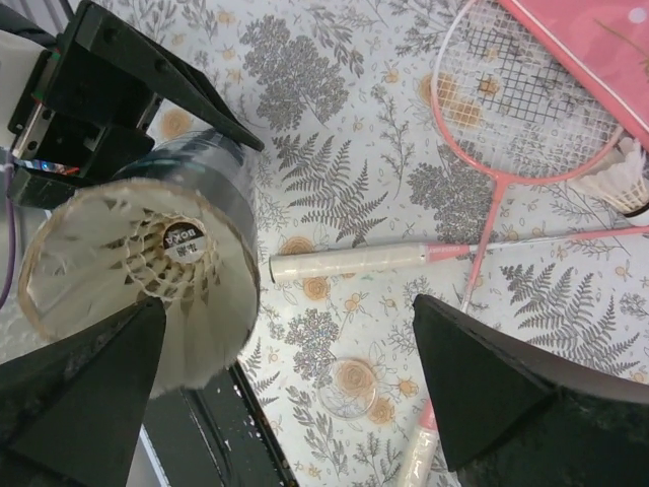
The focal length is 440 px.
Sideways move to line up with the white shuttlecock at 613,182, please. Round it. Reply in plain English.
The left/right displacement of the white shuttlecock at 613,182 relative to the tool tip is 31 cm to the right.
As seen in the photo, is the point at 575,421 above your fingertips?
No.
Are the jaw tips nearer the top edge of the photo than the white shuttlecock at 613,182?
No.
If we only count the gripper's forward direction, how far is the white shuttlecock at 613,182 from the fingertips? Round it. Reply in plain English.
The approach depth from the fingertips to the white shuttlecock at 613,182 is about 23 cm.
